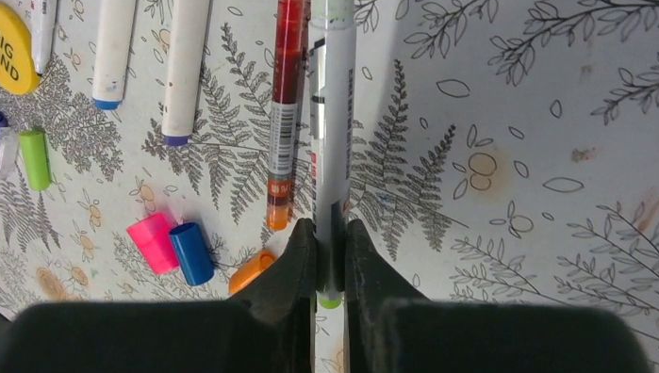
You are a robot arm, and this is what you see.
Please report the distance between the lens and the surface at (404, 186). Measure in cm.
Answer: 15.0
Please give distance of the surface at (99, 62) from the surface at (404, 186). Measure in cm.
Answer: 14.7
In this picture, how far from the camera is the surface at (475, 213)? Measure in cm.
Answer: 14.2
